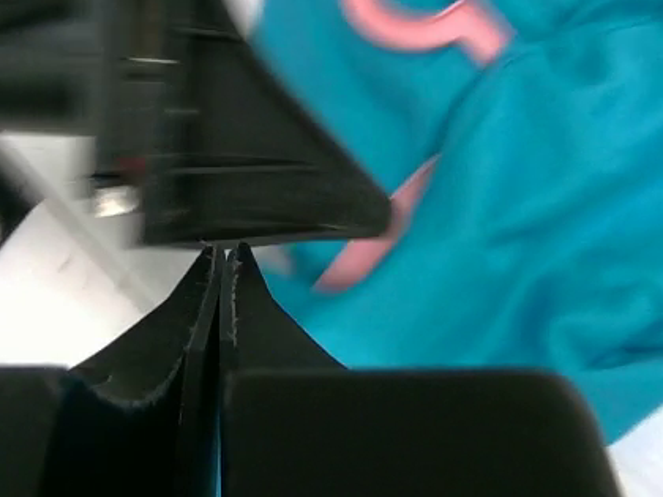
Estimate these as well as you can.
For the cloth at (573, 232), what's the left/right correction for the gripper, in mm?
149 millimetres to the right to line up with the cloth at (573, 232).

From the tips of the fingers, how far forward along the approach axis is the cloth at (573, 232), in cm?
Approx. 7.6 centimetres.

